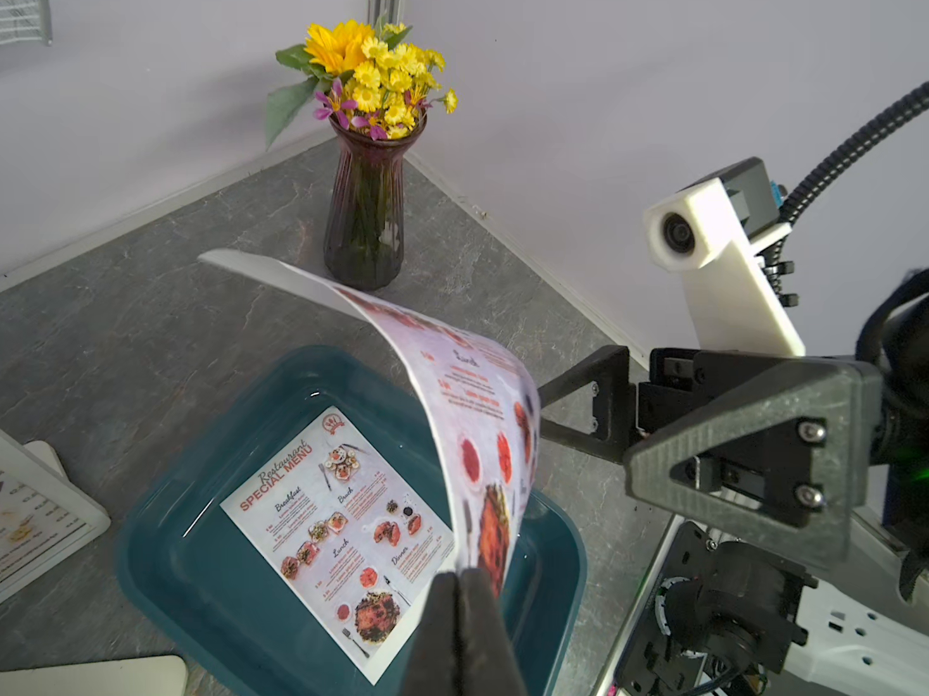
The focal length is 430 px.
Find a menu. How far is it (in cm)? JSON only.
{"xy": [328, 512], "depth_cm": 43.0}
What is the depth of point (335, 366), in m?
0.454
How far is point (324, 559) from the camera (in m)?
0.410
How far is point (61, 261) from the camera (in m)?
0.488
